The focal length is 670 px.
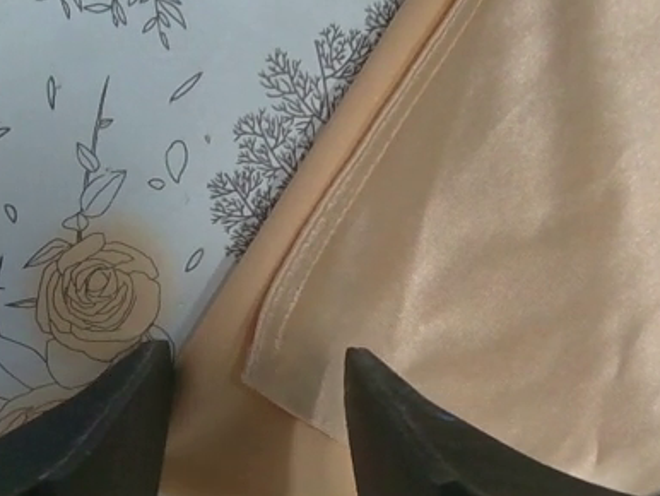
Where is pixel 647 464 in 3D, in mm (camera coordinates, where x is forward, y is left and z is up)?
(220, -101, -69)

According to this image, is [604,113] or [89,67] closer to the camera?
[89,67]

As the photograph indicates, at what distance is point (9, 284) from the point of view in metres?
0.131

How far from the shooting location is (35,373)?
137 mm

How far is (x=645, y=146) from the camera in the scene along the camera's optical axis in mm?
192

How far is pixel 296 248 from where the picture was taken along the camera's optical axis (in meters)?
0.151

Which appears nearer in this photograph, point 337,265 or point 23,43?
point 23,43

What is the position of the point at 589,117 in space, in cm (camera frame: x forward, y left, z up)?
(18.2, -6.6, 3.3)

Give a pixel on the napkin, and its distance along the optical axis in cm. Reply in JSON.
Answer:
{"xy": [551, 206], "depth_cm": 18.3}

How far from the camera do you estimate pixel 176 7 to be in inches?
5.23

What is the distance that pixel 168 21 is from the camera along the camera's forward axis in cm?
13.3

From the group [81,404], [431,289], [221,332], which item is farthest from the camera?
[431,289]

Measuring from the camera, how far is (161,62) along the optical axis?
134mm

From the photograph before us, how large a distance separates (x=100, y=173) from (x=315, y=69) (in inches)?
2.03

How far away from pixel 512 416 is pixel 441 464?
12.1 centimetres

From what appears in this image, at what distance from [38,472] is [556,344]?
6.15 inches

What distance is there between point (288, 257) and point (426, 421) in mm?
62

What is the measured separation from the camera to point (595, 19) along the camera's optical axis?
0.576ft
